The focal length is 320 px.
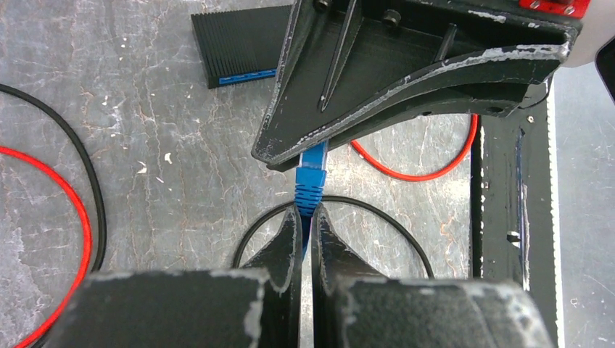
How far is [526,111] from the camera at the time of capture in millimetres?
433

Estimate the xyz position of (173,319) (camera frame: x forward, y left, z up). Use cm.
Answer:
(3.1, 1.4, -1.4)

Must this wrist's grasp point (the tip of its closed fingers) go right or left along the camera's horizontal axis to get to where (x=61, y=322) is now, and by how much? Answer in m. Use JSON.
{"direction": "left", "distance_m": 0.023}

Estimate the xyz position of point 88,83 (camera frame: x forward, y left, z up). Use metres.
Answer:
(0.291, 0.209, 0.086)

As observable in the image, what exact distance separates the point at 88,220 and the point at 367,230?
26.8 centimetres

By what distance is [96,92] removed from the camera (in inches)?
11.49

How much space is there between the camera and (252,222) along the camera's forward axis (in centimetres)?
31.4

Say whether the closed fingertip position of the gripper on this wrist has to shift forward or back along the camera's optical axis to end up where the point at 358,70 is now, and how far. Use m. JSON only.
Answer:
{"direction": "back", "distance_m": 0.018}

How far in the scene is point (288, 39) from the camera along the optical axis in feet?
0.432

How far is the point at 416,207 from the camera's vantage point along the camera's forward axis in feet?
1.209

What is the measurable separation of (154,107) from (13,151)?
0.380 feet

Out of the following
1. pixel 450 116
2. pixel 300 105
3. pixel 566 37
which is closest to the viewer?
pixel 566 37

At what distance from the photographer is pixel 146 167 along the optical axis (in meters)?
0.295

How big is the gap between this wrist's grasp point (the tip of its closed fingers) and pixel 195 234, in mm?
189

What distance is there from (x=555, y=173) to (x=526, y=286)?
16.2cm

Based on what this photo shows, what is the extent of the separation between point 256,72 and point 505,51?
25.1cm

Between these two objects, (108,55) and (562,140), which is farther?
(562,140)

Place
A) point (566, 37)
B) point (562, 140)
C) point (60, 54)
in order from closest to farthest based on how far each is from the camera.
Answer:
point (566, 37) → point (60, 54) → point (562, 140)

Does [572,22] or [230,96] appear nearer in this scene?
[572,22]

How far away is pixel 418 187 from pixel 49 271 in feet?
1.214

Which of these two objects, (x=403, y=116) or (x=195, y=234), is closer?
(x=403, y=116)

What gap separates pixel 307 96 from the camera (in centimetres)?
13.6

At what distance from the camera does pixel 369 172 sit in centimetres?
35.8

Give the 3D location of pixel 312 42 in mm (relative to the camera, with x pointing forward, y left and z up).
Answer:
(137, 0, 58)

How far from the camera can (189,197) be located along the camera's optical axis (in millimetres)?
302

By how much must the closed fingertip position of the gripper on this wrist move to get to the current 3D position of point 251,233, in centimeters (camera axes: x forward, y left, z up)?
(15.8, 5.8, -3.9)

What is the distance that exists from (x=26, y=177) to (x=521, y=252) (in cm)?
53.8
